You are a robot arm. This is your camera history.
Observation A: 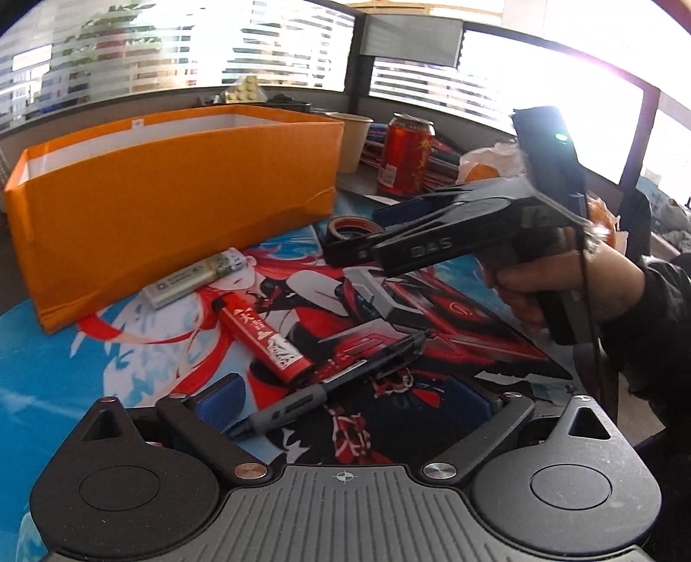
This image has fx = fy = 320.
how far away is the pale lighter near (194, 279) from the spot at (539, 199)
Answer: 230 mm.
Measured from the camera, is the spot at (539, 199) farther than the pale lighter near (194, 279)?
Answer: No.
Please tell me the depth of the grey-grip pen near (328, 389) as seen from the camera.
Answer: 159 mm.
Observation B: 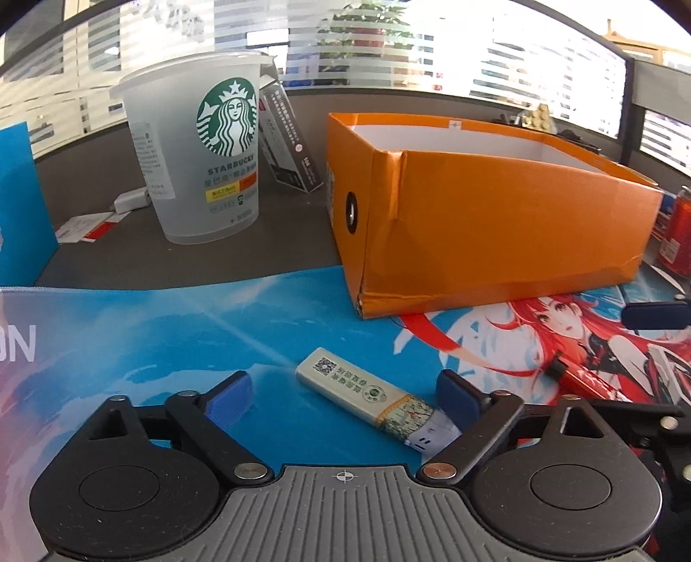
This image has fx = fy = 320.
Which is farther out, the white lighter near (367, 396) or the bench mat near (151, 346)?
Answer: The bench mat.
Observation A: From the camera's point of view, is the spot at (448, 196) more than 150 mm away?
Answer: Yes.
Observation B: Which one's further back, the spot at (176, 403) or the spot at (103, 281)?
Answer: The spot at (103, 281).
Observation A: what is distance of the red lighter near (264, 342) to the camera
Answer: 174 mm.
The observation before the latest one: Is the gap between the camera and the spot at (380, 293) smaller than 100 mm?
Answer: No.
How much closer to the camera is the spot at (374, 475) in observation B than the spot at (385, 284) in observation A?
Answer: 199 mm.
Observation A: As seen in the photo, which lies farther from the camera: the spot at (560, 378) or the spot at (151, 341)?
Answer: The spot at (560, 378).
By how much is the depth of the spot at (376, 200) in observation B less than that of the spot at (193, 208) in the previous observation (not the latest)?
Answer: 47 mm.
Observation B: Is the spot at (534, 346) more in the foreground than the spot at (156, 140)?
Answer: Yes.
